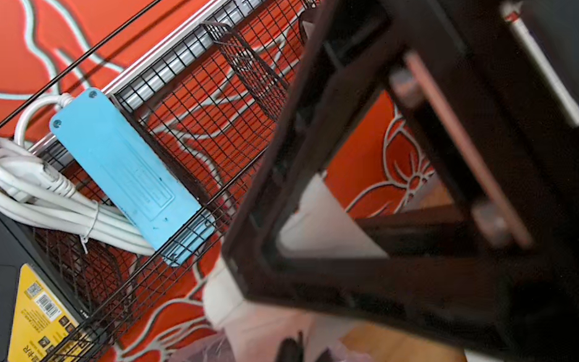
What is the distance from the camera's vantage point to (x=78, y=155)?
0.35m

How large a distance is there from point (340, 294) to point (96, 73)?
0.40 meters

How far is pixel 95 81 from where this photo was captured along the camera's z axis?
416 millimetres

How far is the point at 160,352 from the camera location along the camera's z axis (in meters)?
0.56

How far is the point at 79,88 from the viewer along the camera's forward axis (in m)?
0.41

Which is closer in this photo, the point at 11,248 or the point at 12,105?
the point at 11,248

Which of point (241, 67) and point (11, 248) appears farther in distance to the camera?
point (241, 67)

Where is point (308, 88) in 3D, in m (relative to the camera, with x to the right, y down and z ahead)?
(0.003, -0.015, 0.070)

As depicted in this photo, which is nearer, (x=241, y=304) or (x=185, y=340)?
(x=241, y=304)

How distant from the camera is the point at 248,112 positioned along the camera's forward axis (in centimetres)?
50.3

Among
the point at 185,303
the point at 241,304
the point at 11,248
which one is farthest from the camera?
the point at 185,303

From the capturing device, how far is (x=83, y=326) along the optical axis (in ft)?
1.12

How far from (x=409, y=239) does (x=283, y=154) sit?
0.04 meters

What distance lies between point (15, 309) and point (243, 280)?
0.31m

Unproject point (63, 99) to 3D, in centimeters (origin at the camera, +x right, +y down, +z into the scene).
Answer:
(-19.4, -6.8, 36.0)

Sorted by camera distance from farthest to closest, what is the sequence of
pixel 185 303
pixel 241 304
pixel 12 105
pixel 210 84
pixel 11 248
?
pixel 185 303, pixel 210 84, pixel 12 105, pixel 11 248, pixel 241 304

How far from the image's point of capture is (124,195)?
1.161 ft

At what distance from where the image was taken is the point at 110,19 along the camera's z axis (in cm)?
40.2

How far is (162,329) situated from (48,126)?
0.28 metres

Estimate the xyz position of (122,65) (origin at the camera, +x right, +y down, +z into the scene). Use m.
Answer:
(-0.171, -0.114, 0.422)

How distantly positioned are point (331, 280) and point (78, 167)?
0.39 meters

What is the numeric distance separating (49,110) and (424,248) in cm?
41.2

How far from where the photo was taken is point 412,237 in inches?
3.82
